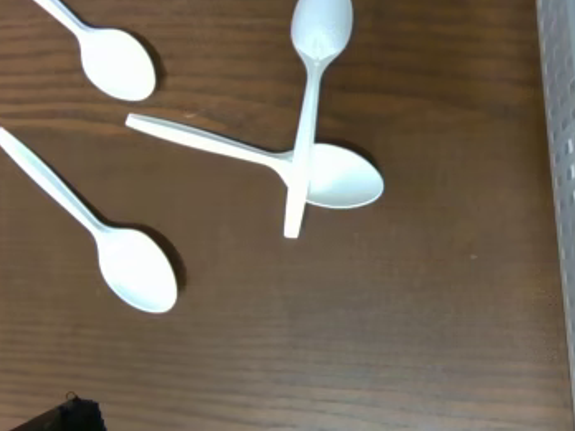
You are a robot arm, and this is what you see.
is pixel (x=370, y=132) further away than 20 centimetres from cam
yes

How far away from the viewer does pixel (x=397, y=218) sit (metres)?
0.32 metres

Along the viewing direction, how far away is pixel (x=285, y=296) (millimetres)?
322 millimetres

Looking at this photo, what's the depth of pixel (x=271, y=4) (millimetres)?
347 millimetres

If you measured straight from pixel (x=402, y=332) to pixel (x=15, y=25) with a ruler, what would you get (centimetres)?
32 centimetres

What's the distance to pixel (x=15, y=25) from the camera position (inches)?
15 inches

